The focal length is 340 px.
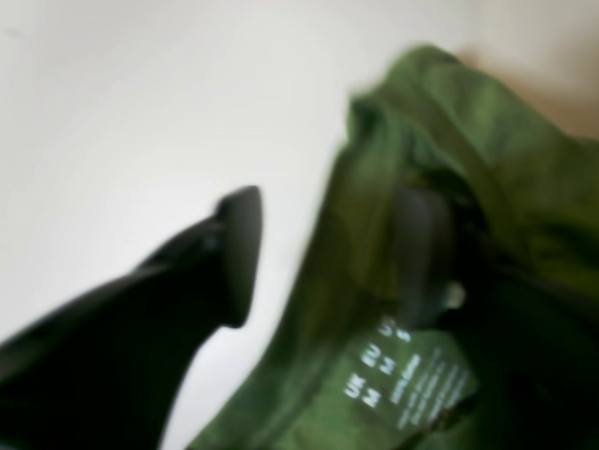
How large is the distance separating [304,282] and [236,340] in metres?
0.046

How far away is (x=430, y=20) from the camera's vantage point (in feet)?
0.480

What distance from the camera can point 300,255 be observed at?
0.534 feet

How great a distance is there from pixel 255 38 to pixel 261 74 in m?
0.017

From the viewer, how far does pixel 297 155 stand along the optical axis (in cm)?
16.4

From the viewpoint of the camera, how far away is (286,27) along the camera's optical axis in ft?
0.536

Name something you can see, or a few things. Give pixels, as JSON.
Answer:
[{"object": "printed neck label", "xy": [407, 374]}]

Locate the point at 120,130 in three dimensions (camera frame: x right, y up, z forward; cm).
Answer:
(-8.6, 4.6, 17.3)

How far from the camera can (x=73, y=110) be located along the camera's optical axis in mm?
174

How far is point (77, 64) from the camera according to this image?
174 millimetres

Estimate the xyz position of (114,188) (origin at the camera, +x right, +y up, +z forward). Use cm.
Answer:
(-8.9, 1.8, 17.3)

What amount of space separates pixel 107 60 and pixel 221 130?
2.54 inches

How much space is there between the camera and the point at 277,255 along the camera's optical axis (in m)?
0.164

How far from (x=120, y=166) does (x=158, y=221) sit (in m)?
0.032

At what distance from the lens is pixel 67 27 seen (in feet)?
0.570
